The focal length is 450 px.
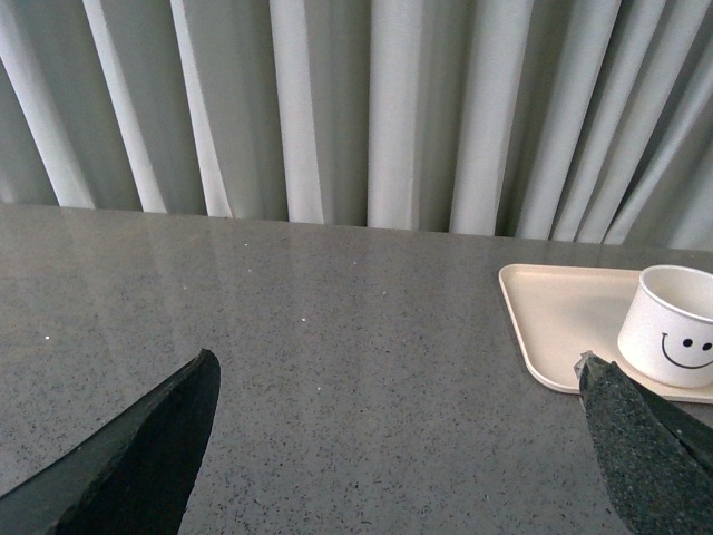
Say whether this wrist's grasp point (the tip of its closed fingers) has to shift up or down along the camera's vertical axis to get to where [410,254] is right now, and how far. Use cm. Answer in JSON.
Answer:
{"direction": "up", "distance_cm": 4.9}

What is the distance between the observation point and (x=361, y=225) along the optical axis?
2.440ft

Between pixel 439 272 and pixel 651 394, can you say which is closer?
pixel 651 394

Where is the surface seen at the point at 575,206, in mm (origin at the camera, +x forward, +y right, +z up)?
(647, 321, 99)

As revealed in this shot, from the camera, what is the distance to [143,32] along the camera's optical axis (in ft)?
1.943

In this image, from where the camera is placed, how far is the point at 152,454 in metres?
0.073

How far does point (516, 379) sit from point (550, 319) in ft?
0.392

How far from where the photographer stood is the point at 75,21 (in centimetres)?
60.8

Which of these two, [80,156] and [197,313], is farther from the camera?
[80,156]

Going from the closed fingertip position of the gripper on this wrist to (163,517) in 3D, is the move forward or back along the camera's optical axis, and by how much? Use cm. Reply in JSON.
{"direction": "back", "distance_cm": 2.4}

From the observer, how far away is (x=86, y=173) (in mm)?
726

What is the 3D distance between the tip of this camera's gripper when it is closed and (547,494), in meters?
0.292

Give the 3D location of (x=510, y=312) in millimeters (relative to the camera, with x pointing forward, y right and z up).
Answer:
(505, 176, -44)

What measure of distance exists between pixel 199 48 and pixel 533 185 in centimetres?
49.3

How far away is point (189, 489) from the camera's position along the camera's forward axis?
0.087 meters

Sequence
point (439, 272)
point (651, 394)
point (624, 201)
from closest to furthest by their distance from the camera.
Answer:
point (651, 394), point (439, 272), point (624, 201)

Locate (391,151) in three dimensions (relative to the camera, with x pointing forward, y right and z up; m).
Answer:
(0.627, 0.050, 0.173)

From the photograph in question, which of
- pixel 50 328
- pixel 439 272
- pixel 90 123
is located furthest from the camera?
pixel 90 123

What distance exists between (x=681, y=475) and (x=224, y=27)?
0.647 metres

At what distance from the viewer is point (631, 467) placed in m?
0.082

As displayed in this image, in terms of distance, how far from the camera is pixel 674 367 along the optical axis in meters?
0.397

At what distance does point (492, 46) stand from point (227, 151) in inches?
15.23

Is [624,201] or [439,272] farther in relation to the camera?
[624,201]

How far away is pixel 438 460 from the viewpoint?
0.345 meters

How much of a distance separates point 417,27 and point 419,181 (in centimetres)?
20.5

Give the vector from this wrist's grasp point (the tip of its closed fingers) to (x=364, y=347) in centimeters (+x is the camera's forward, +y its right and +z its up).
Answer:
(35.9, 0.0, -5.4)

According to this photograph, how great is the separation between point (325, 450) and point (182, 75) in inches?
21.65
